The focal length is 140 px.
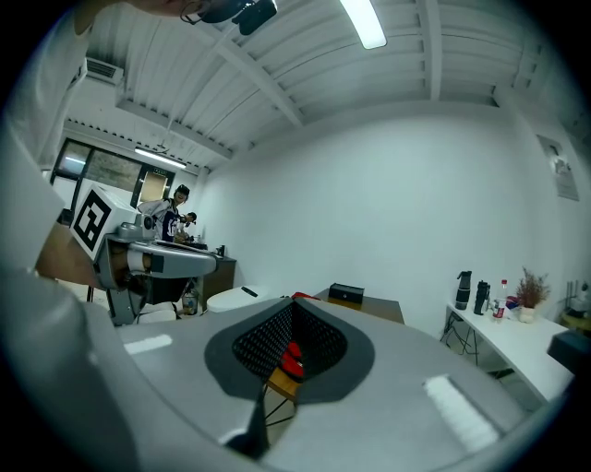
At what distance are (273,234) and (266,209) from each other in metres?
0.350

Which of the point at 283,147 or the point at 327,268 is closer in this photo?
the point at 327,268

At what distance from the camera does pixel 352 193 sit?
3.707ft

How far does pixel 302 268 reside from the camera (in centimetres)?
128.8

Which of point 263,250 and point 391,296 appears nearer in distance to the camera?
point 391,296

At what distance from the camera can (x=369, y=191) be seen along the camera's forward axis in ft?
3.446

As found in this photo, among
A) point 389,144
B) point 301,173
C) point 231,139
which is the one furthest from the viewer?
point 231,139

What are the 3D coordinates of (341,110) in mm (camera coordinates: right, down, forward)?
(535, -1463, 1301)

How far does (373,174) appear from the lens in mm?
1043

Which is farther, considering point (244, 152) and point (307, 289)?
point (244, 152)

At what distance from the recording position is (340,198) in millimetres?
1184

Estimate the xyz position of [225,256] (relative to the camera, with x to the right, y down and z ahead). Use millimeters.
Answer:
(-1098, 377, 2023)

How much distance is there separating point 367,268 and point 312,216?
674 millimetres

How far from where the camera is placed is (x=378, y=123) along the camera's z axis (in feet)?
3.440

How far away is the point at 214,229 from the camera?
2.387 m

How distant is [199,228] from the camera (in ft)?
9.424

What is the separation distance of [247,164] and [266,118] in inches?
30.86

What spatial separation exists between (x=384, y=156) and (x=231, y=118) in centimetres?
212.9

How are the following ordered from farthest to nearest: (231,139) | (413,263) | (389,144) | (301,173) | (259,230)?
1. (231,139)
2. (259,230)
3. (301,173)
4. (389,144)
5. (413,263)

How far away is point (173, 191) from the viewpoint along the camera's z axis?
2.855 metres

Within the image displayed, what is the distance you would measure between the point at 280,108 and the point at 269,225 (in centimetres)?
142.0

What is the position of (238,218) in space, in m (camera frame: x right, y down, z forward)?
(-0.860, -0.219, 1.990)

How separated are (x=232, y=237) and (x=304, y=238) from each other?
1.256m
